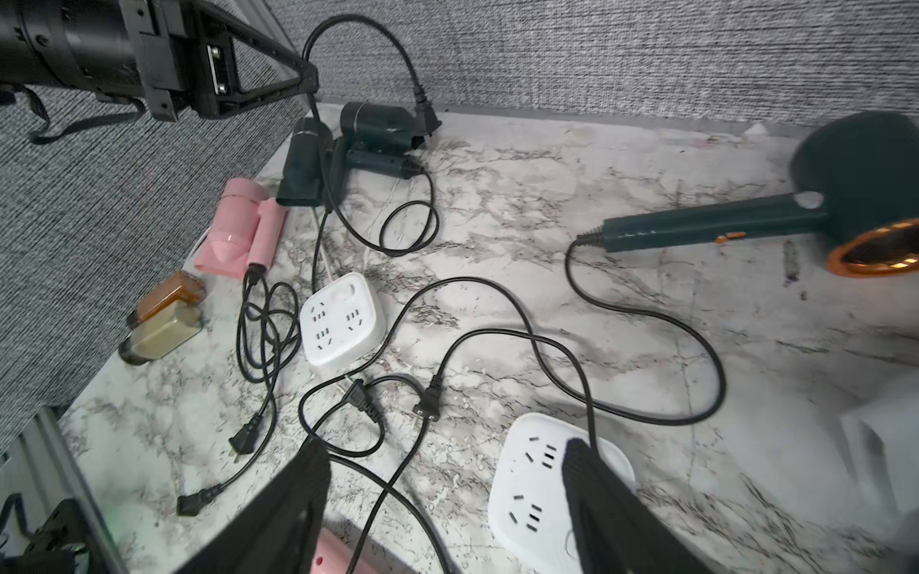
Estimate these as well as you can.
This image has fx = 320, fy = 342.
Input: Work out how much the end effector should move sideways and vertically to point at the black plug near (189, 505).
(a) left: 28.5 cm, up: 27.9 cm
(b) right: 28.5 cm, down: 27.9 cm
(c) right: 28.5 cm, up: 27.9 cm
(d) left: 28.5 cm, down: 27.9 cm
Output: (d) left: 28.5 cm, down: 27.9 cm
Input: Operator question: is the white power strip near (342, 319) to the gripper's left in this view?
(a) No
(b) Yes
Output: (b) Yes
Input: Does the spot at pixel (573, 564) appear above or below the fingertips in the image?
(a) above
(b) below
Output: (b) below
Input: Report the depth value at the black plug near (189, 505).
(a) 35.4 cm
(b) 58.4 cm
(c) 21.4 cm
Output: (a) 35.4 cm
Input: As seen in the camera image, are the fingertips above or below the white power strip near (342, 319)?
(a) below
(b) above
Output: (a) below
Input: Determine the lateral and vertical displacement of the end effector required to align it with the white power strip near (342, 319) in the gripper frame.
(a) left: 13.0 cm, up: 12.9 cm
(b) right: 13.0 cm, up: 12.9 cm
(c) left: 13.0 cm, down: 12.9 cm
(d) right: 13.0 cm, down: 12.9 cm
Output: (c) left: 13.0 cm, down: 12.9 cm
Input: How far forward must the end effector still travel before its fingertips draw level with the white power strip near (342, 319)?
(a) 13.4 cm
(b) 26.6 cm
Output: (b) 26.6 cm
